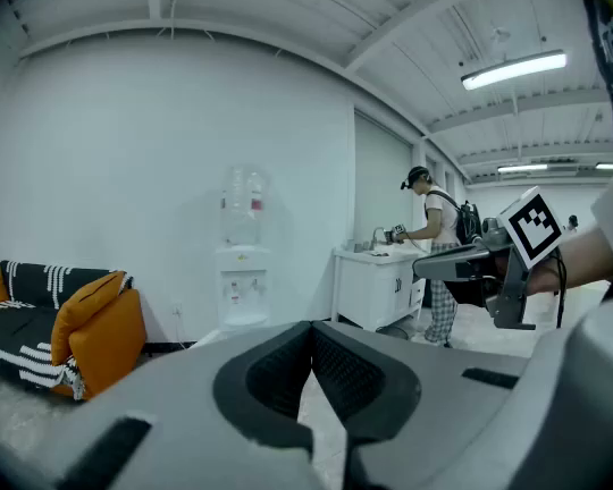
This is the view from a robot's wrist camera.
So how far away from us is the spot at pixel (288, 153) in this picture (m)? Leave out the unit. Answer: 1.32
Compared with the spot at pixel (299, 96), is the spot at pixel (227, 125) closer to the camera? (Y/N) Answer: Y.
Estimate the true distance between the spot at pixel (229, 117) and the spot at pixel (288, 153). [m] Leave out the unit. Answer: 0.56
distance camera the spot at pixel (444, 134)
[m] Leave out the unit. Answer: 2.24
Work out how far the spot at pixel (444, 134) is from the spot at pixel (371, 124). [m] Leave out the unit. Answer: 1.66
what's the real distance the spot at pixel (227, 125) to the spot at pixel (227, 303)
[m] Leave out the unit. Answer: 1.26
